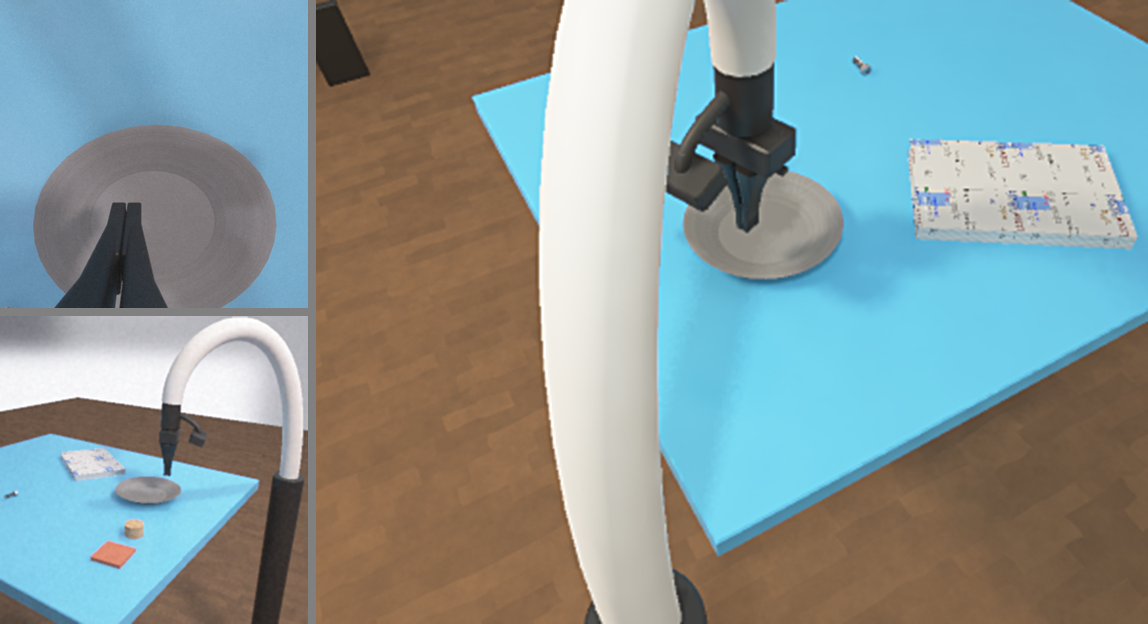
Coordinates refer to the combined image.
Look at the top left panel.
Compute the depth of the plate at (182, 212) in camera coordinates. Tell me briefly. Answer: Looks like 6.9 in.
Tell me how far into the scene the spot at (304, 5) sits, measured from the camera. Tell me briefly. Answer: I'd estimate 5.4 in.
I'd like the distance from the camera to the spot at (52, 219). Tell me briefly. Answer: Looks like 6.2 in.
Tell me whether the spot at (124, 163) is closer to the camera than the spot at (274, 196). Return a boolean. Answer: true
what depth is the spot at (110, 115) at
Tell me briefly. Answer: It's about 6.0 in away.
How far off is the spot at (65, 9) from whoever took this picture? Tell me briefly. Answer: 5.1 in or so.
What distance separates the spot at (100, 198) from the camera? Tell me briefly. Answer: 6.6 in, roughly.
